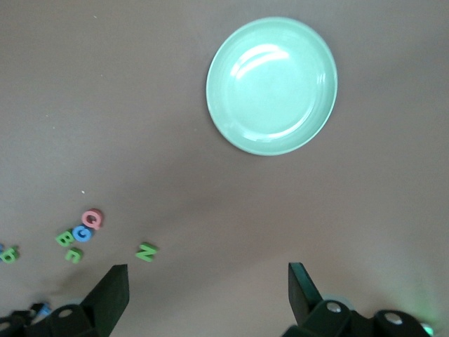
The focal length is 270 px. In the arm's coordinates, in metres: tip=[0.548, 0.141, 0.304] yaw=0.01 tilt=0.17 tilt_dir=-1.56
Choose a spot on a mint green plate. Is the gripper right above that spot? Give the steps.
Mint green plate: pixel (271, 83)
Going straight down, the gripper lands at: (217, 152)
Gap right in the image ≈ 0.087 m
Gap up in the image ≈ 0.110 m
Image right, in the arm's axes = (cos(yaw), sin(yaw)) = (cos(0.01), sin(0.01)) = (1.000, 0.010)
Image up, in the arm's axes = (-sin(yaw), cos(yaw)) = (-0.010, 1.000)
Move = gap right × image right + gap up × image up = 0.087 × (1.000, 0.010) + 0.110 × (-0.010, 1.000) = (0.086, 0.111) m
Goal = tip + move = (0.548, 0.141) + (0.086, 0.111) = (0.634, 0.252) m
Distance to move = √(0.086² + 0.111²) = 0.140 m
Lined up (within 0.02 m)? 0.140 ≥ 0.02, so no
